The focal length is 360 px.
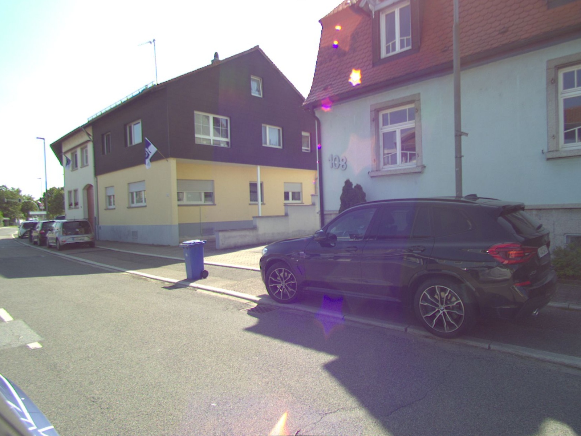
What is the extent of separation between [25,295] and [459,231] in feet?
28.0

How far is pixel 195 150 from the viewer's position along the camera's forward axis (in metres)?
18.3

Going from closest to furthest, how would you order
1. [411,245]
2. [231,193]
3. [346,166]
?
[411,245] < [346,166] < [231,193]

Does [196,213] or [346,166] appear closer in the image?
[346,166]

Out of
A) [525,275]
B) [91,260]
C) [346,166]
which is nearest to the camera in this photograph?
[525,275]

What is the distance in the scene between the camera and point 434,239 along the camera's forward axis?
14.4 ft

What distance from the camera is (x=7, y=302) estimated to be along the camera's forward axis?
7230 mm

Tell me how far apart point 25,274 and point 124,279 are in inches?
154

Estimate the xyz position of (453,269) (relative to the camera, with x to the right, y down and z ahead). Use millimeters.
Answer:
(1847, 567, 4039)

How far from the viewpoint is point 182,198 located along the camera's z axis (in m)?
24.0

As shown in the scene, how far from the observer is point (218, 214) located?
67.8ft

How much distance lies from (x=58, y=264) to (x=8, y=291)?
19.9 ft

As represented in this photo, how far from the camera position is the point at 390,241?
4814 millimetres

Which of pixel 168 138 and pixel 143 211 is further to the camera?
pixel 143 211

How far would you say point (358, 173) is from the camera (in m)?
10.2

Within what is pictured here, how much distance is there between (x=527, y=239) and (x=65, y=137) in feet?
96.5

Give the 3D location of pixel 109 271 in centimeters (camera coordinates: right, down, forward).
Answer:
(-566, 162, 1159)

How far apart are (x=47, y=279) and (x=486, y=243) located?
1090cm

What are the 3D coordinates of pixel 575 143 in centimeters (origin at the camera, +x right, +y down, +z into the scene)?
(564, -143, 695)

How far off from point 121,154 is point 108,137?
3.23 meters

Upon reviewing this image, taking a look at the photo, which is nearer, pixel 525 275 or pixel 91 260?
pixel 525 275

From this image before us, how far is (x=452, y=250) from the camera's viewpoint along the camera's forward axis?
4135 millimetres

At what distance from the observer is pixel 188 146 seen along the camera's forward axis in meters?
18.0
